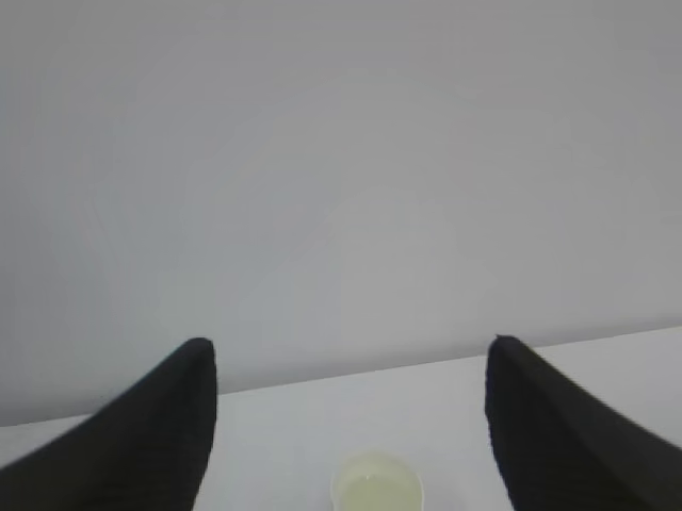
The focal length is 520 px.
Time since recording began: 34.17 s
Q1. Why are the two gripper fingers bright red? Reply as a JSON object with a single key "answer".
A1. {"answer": "The gripper fingers aren't bright red; they look black."}

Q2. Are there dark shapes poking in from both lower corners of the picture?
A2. Yes, a dark gripper finger comes in from each lower corner.

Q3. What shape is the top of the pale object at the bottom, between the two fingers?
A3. Round, roughly circular

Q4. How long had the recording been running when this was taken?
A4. The recording had been running for 34.17 seconds.

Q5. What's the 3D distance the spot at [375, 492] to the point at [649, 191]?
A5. 43.0 cm

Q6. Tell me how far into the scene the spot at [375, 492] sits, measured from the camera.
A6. 39.0 cm

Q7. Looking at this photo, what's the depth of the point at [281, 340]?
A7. 61.6 cm

